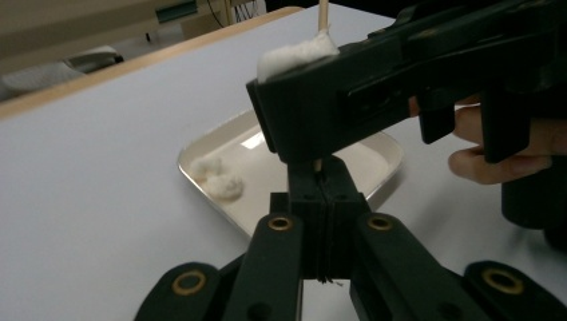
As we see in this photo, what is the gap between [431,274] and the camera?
0.054m

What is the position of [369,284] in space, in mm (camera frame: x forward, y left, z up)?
(68, -20, -29)

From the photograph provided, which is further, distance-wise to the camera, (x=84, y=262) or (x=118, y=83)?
(x=118, y=83)

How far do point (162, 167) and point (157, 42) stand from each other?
1.898m

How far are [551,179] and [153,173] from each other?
0.273 m

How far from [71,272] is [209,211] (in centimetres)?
9.8

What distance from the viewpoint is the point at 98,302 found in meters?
0.179

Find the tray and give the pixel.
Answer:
(379,143)

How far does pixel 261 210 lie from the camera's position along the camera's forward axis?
0.732ft

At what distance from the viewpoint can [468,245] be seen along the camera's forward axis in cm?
19.6

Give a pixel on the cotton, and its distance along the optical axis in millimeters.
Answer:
(294, 56), 92 millimeters

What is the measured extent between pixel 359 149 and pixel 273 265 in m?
0.224

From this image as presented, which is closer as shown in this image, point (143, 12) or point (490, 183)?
point (490, 183)

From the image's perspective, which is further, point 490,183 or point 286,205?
point 490,183

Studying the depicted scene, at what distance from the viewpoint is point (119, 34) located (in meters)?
1.185

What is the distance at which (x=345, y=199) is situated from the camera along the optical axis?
7.7 cm

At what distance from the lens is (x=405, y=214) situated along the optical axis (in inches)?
8.51

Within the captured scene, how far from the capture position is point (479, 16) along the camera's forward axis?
0.089 metres

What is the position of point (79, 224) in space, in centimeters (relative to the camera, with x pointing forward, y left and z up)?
(22.4, 15.9, -4.9)

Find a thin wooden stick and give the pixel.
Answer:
(324, 15)
